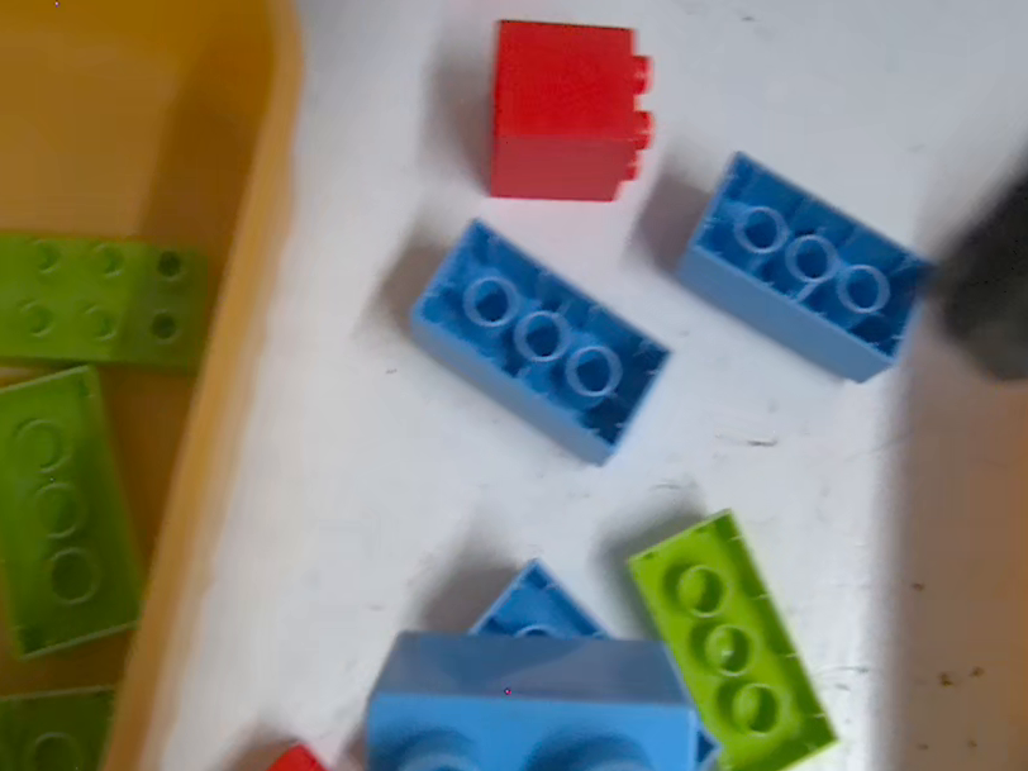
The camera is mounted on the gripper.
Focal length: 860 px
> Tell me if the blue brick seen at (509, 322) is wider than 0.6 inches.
Yes
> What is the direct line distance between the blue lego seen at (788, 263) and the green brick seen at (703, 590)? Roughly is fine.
About 3 inches
